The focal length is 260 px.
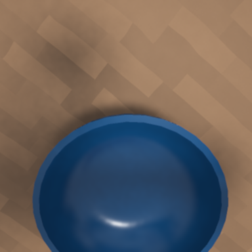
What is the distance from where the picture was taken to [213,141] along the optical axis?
140 millimetres

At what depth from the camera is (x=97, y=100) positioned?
13.2 cm

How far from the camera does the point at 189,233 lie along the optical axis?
13.6 cm

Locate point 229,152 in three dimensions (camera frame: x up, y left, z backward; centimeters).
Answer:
(-1.4, -5.6, -14.2)

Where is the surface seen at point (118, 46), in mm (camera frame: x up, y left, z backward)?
(38, 4, -125)

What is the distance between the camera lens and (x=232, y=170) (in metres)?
0.145

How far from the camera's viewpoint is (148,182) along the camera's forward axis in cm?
14.2

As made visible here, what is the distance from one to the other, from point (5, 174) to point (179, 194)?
98 millimetres

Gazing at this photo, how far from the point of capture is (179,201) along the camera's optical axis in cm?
14.2

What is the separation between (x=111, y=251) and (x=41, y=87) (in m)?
0.096

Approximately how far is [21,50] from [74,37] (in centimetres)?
2.7

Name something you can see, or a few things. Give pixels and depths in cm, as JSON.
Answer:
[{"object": "bowl", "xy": [130, 189], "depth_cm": 14.3}]

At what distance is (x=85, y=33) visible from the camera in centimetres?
12.3

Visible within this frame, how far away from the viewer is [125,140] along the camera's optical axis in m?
0.134
